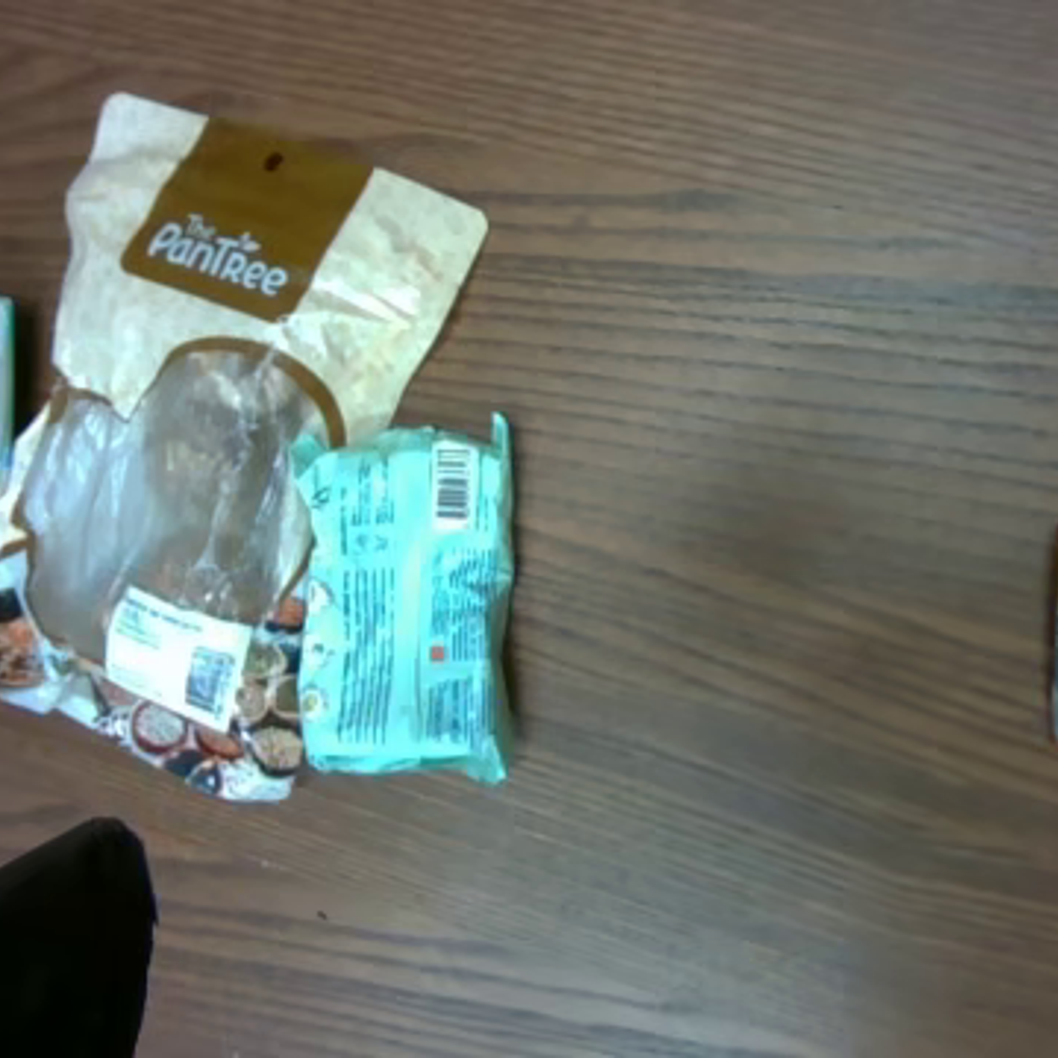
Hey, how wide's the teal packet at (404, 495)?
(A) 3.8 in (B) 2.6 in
B
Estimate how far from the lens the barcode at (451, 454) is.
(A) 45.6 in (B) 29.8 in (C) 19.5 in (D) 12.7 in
D
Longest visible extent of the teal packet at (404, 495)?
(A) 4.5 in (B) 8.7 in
A
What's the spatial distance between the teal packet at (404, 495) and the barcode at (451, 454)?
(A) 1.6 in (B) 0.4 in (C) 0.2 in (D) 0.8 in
D
